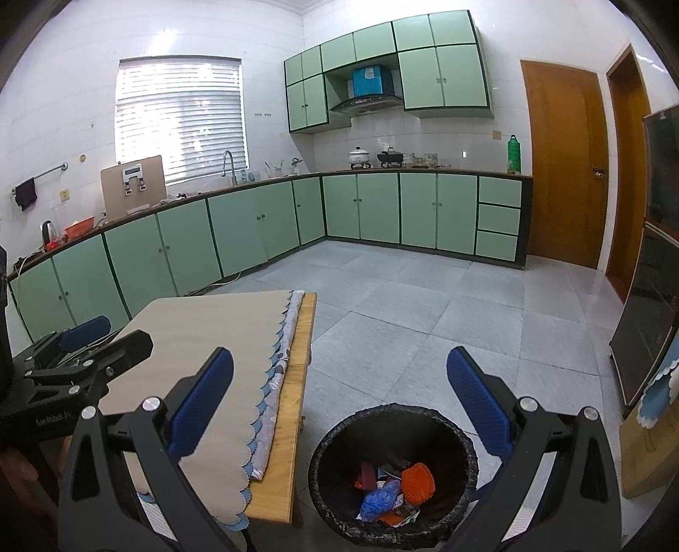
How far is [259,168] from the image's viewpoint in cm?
260.3

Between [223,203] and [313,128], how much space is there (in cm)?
155.9

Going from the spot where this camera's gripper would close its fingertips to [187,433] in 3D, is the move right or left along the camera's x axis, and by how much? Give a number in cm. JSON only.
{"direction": "left", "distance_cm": 5.7}

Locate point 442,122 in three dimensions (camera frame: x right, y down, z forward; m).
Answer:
(1.022, -1.570, 2.127)

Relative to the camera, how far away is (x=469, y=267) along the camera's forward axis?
1.918 m

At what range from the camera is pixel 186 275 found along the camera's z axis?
5.713 feet

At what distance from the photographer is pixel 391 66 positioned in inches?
79.00

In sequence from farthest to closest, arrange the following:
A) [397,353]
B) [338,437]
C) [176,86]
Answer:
[176,86], [397,353], [338,437]

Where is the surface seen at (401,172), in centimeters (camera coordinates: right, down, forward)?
(53.3, -93.7, 213.2)

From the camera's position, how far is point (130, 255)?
1347 mm

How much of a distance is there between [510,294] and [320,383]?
133.6 centimetres

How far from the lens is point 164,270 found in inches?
62.31

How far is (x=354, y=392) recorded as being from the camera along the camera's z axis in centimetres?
95.4

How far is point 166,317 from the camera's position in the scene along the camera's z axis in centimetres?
59.0

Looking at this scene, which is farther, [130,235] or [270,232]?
[270,232]

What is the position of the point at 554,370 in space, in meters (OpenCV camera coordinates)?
(0.963, 0.417, 0.824)

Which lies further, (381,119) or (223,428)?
(381,119)

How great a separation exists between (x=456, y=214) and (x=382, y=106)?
1405 millimetres

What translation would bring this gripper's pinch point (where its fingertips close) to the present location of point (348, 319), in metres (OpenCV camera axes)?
(0.041, 0.192, 1.318)

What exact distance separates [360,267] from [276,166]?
164.1 centimetres

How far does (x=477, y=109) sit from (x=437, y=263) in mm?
1410

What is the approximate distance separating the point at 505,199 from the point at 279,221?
1.996 m

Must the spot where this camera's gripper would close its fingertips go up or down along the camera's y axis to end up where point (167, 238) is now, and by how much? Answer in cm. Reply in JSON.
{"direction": "up", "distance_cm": 32.3}

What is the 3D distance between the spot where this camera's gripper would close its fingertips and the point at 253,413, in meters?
0.283

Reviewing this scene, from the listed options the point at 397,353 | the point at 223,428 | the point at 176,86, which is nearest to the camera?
the point at 223,428

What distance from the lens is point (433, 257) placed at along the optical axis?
2.178 meters

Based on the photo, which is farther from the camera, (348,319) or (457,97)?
(457,97)
